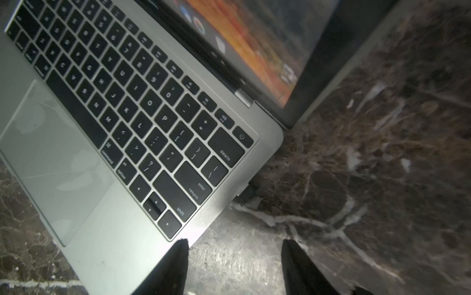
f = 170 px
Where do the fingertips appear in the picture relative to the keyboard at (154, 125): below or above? Below.
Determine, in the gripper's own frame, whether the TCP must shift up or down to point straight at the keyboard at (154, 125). Up.
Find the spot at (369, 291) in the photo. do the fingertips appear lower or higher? Higher.
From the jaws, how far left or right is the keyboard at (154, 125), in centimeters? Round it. 7 centimeters left.
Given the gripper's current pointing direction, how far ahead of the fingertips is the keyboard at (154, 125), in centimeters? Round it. Roughly 7 centimeters.
